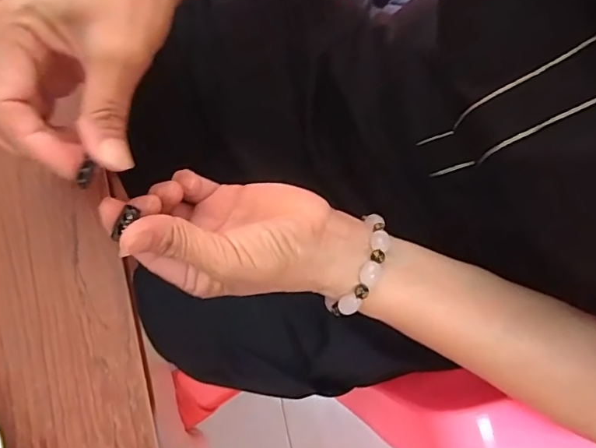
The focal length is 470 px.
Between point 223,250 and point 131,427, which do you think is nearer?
point 223,250

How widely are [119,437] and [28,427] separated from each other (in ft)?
0.172

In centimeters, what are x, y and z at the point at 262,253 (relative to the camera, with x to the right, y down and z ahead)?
(-1.9, 1.5, 24.3)

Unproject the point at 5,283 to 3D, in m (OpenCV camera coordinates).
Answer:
(-0.179, 0.036, 0.270)

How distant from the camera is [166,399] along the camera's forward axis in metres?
0.698

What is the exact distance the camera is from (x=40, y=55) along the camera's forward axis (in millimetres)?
196

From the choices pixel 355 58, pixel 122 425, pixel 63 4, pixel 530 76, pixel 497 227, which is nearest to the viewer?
pixel 63 4

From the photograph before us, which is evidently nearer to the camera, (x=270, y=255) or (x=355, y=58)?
(x=270, y=255)

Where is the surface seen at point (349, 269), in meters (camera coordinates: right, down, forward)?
(0.028, 0.024, 0.267)

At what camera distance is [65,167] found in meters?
0.202

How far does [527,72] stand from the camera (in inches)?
8.80

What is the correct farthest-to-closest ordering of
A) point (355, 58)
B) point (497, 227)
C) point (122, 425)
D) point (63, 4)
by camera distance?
point (355, 58) → point (497, 227) → point (122, 425) → point (63, 4)

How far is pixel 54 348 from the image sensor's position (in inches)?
10.60

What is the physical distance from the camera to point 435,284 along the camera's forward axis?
27.9cm

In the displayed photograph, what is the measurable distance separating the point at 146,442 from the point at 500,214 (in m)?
0.245

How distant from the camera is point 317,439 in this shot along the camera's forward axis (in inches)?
32.81

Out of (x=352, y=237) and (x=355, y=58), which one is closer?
(x=352, y=237)

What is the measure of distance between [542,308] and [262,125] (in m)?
0.299

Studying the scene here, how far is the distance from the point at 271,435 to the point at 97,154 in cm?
73.7

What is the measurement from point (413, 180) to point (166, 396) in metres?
0.535

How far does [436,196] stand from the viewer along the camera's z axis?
330 millimetres

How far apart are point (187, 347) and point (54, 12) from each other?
0.936 feet

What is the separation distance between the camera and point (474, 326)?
0.908ft
